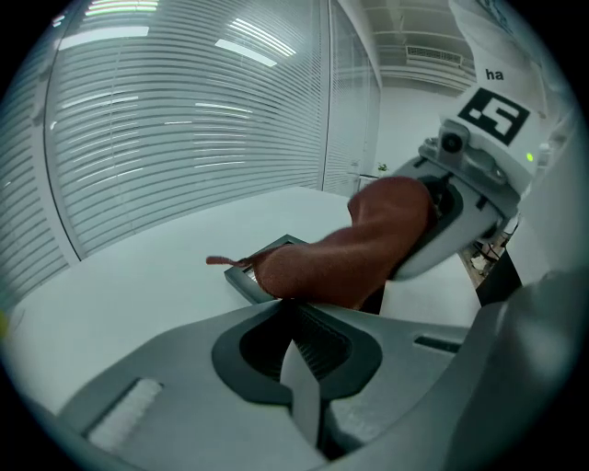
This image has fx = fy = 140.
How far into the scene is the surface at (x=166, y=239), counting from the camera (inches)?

I'd estimate 7.9in.

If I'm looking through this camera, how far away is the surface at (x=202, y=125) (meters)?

About 0.268m from the camera.

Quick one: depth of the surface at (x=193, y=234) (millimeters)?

It's roughly 225mm from the lens.

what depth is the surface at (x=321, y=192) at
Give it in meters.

Around 0.531m.

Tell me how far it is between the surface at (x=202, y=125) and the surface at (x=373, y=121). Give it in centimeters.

Approximately 217.9cm.

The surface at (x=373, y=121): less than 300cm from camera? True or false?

True

